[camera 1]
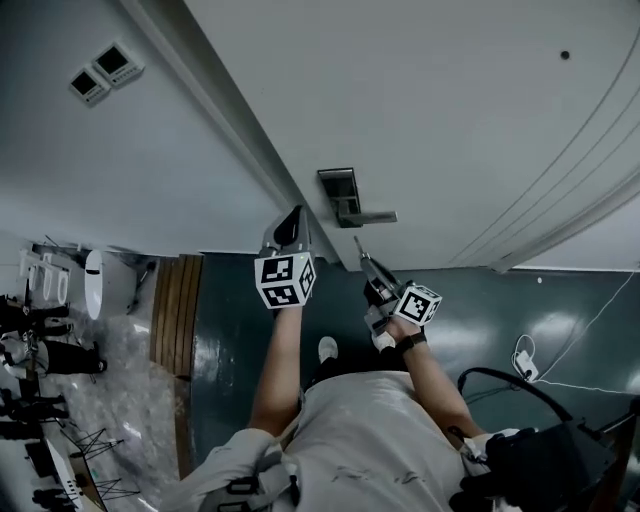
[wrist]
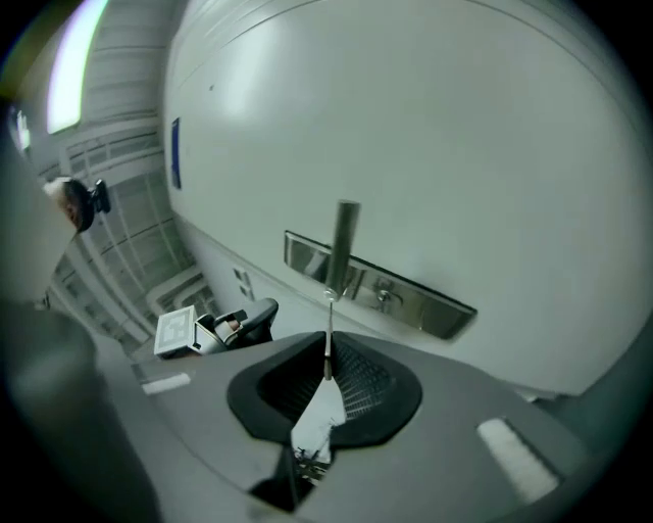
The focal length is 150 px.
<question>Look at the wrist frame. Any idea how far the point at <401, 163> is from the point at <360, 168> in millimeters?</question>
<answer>48</answer>
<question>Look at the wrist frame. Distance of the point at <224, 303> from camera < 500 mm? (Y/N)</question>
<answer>N</answer>
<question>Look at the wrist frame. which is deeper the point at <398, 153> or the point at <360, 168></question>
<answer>point at <360, 168></answer>
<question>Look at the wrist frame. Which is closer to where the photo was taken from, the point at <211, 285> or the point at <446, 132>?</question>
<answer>point at <446, 132></answer>
